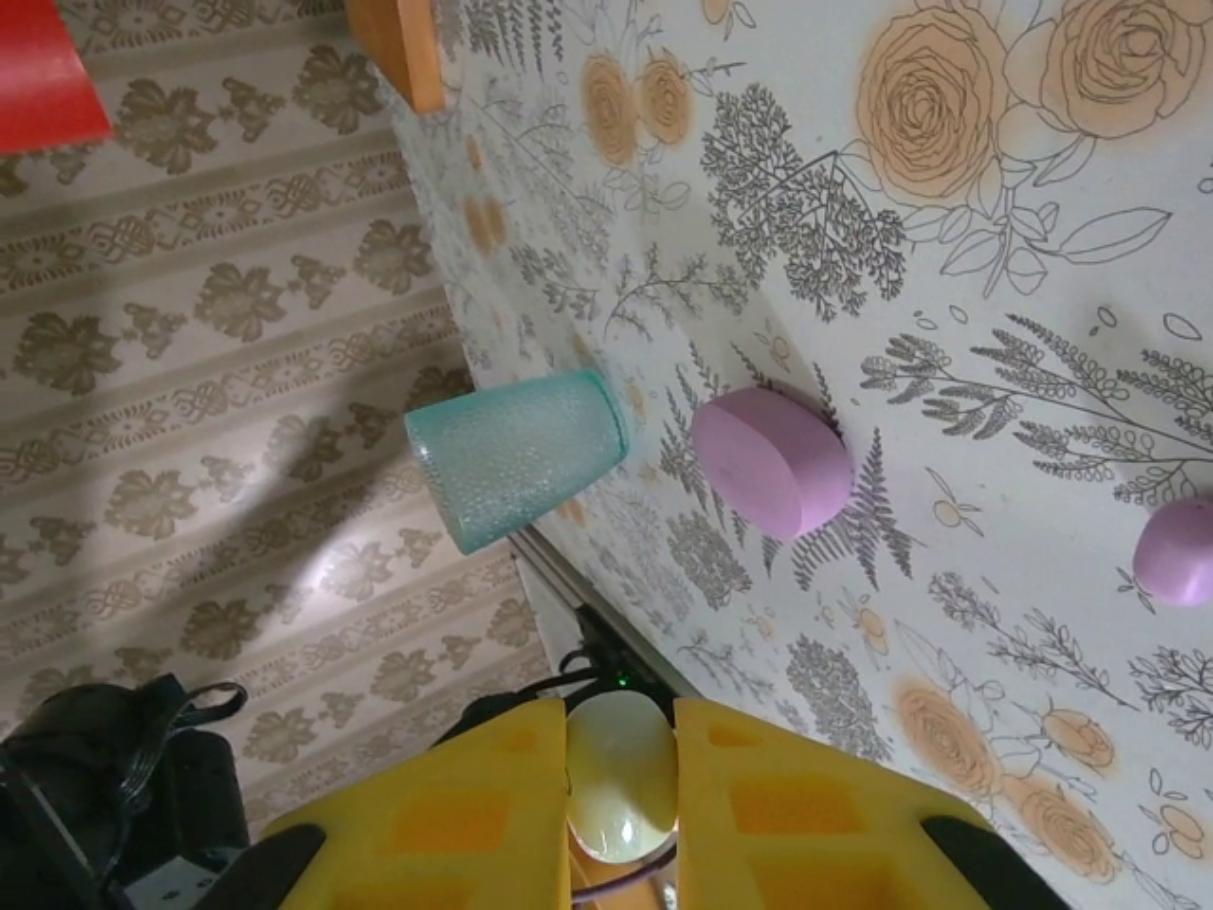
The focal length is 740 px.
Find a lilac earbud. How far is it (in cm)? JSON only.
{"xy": [1179, 550], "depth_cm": 13.5}
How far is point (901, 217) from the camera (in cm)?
17.8
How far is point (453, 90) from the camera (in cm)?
42.0
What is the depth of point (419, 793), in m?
0.070
